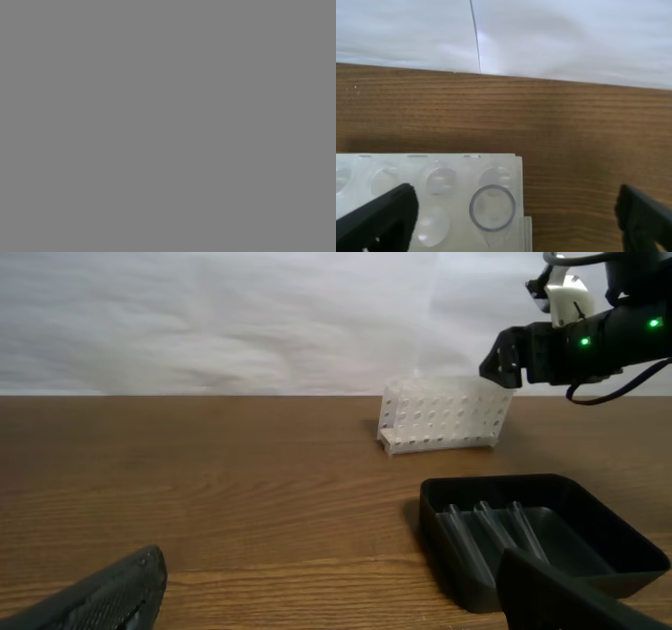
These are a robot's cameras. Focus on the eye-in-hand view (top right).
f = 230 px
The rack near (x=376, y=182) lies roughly 0.08 m from the fingertips.
